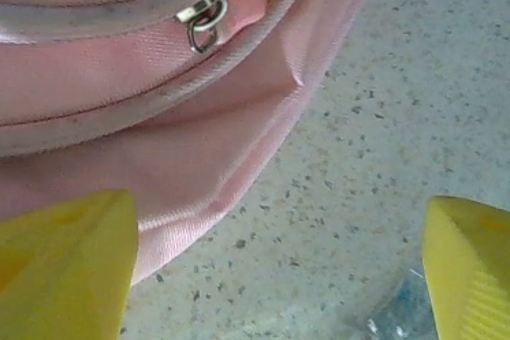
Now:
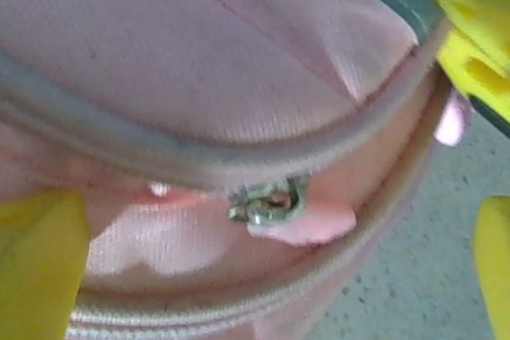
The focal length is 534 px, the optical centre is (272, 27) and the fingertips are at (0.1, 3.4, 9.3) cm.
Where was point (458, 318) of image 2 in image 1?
[497, 112]
